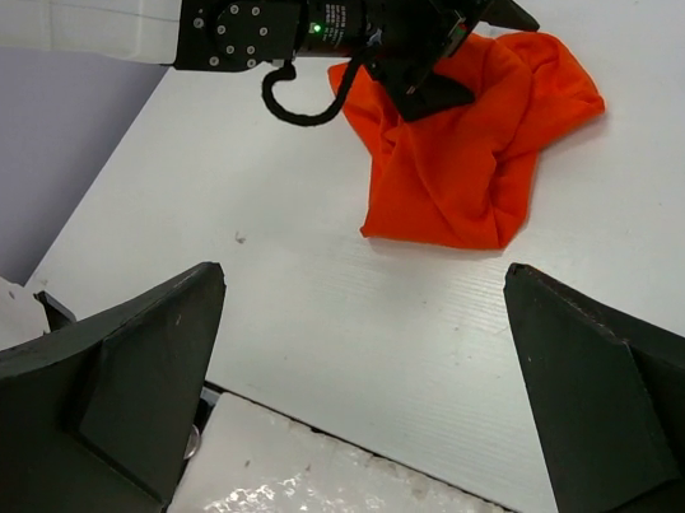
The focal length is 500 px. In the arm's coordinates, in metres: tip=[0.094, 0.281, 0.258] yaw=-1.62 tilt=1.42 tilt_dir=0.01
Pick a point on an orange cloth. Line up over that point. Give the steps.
Orange cloth: at (455, 169)
Spot straight below the gripper: (492, 416)
Gap right in the picture ≈ -0.001 m
Gap up in the picture ≈ 0.190 m
Picture right, in the arm's axes = (cos(yaw), sin(yaw)) = (cos(-1.62), sin(-1.62)) = (-0.049, -0.999)
Picture up, in the arm's axes = (-sin(yaw), cos(yaw)) = (0.999, -0.049)
Move = gap right × picture right + gap up × picture up = -0.001 × (-0.049, -0.999) + 0.190 × (0.999, -0.049) = (0.190, -0.008) m
New position = tip + move = (0.094, 0.281) + (0.190, -0.008) = (0.284, 0.273) m
Distance to move = √(0.190² + (-0.008)²) = 0.190 m
Already lined up (within 0.02 m)? 0.190 ≥ 0.02, so no
